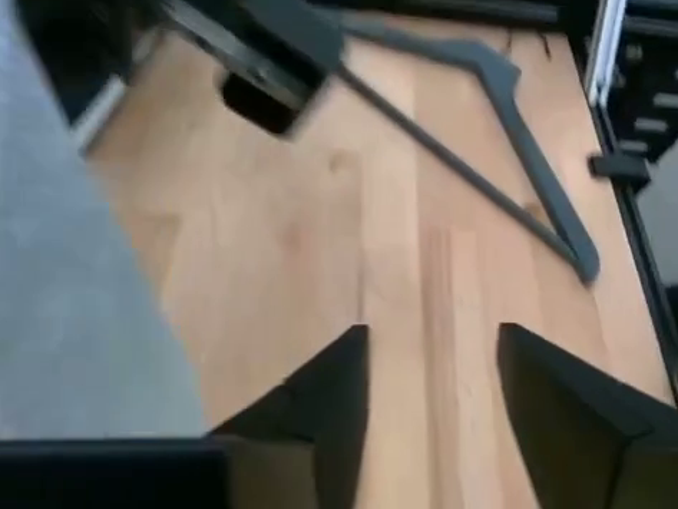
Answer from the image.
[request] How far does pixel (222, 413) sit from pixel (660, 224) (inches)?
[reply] It's about 63.4 inches.
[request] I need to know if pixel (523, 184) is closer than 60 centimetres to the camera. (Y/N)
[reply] Y
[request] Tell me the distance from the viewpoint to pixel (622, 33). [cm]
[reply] 50.8 centimetres.
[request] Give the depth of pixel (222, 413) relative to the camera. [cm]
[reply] Pixel (222, 413) sits about 30.0 centimetres away.
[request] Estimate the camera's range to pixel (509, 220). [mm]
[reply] Roughly 382 millimetres from the viewpoint.
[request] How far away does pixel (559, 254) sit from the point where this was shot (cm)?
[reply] Roughly 36.4 centimetres from the viewpoint.
